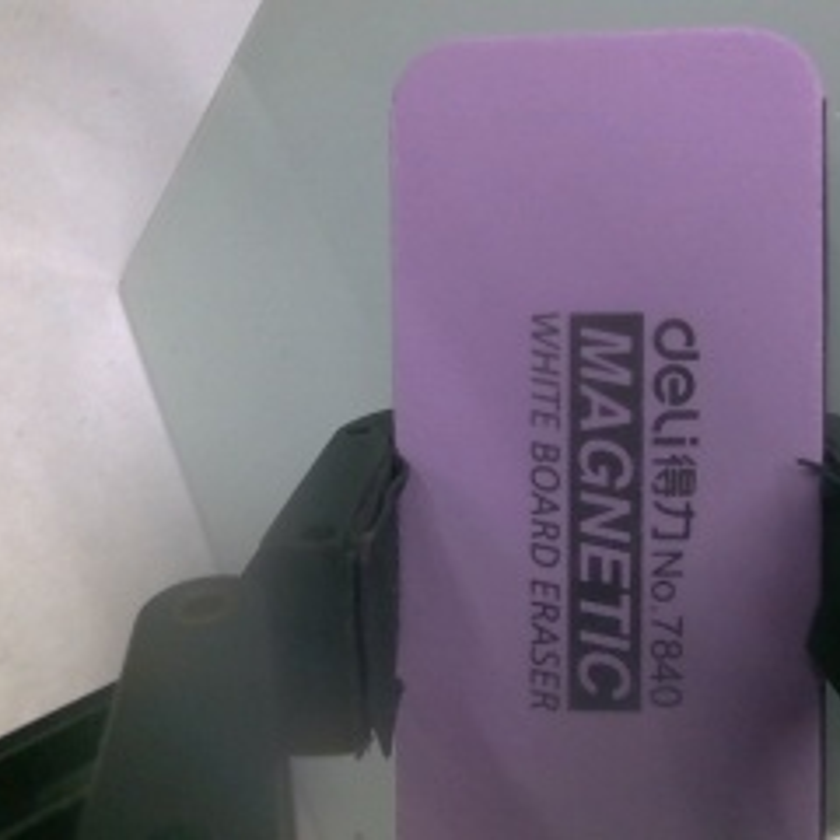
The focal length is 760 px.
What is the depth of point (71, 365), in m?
0.23
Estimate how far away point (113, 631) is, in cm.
19.2
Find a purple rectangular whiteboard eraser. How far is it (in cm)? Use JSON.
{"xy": [610, 155], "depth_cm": 8.6}
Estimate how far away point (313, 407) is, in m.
0.18
